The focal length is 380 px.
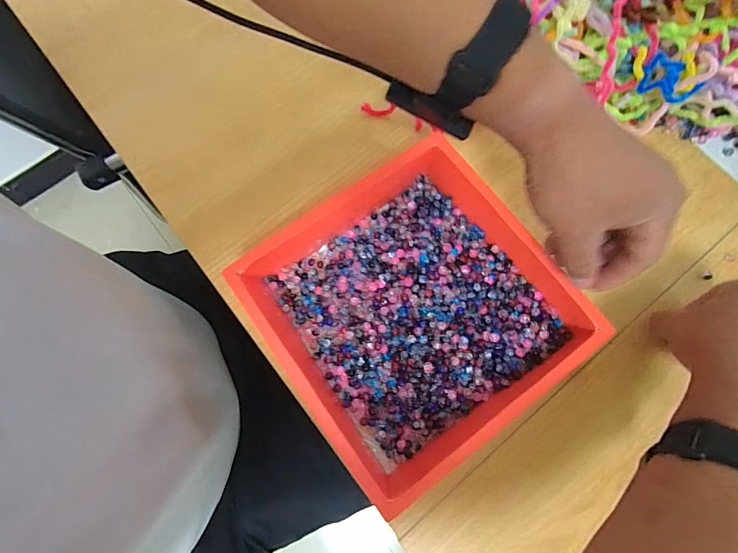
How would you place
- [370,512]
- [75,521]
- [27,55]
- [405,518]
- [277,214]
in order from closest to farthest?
[75,521] → [405,518] → [277,214] → [27,55] → [370,512]

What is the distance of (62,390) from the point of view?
0.766 ft

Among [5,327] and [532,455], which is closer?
[5,327]

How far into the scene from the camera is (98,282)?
282 mm

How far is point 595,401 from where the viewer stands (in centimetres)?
35.9

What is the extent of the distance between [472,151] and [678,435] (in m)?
0.307

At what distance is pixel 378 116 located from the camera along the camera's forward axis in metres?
0.427

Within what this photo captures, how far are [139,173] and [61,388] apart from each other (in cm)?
25.6

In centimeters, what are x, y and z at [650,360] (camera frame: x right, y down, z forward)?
(26.8, 8.0, 36.7)

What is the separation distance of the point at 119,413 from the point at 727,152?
24.90 inches

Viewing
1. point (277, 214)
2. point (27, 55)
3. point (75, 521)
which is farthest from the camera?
point (27, 55)

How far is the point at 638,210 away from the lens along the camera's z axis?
0.765 feet

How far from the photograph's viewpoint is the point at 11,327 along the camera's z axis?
214 mm

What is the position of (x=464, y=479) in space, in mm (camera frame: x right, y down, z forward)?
(85, 181, 342)

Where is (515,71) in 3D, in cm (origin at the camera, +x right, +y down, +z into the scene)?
(8.1, -11.3, 21.2)

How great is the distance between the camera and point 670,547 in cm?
18.2

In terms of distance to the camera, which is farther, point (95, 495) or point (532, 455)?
point (532, 455)

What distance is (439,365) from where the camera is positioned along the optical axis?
0.342 metres

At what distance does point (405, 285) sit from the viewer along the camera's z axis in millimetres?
361

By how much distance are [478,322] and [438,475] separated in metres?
0.130

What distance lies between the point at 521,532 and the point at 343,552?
0.938m

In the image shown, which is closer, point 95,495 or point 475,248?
point 95,495

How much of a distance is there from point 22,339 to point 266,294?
0.586 ft
